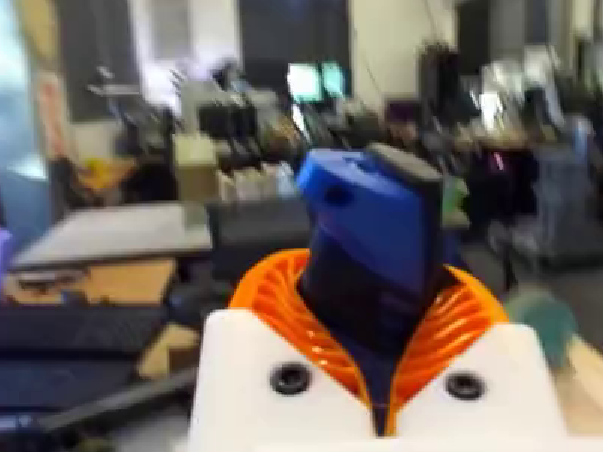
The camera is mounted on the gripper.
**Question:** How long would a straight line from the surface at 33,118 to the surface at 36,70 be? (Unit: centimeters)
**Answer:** 27.2 centimeters

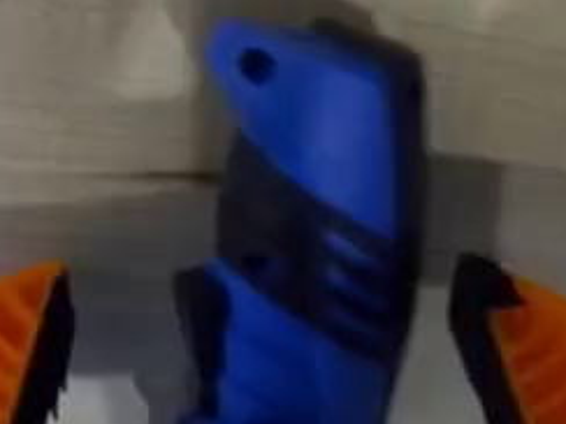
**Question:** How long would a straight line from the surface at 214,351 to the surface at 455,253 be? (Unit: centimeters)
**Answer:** 7.2 centimeters

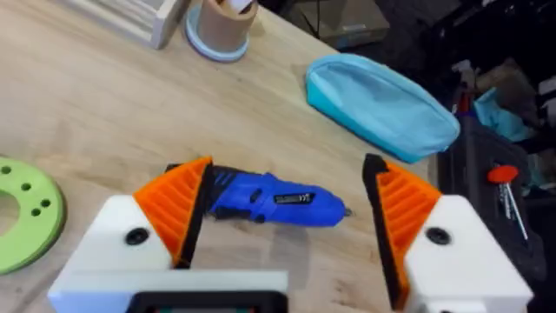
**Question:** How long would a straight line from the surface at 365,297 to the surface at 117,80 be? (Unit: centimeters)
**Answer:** 37.0 centimeters

